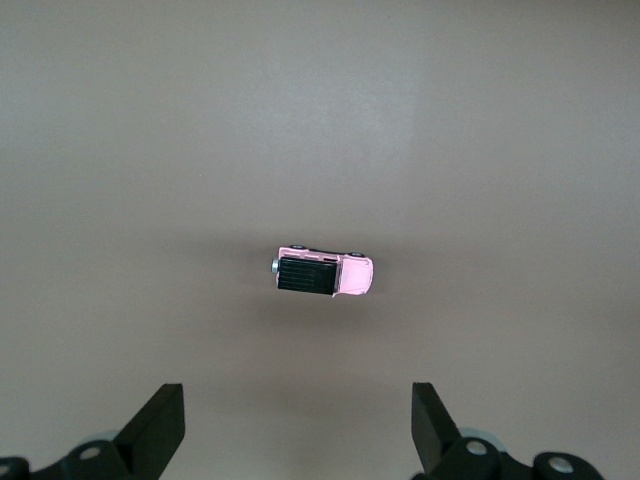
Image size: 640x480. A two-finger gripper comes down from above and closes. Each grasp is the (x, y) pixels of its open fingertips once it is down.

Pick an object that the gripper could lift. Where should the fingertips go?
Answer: [[319, 296], [323, 243]]

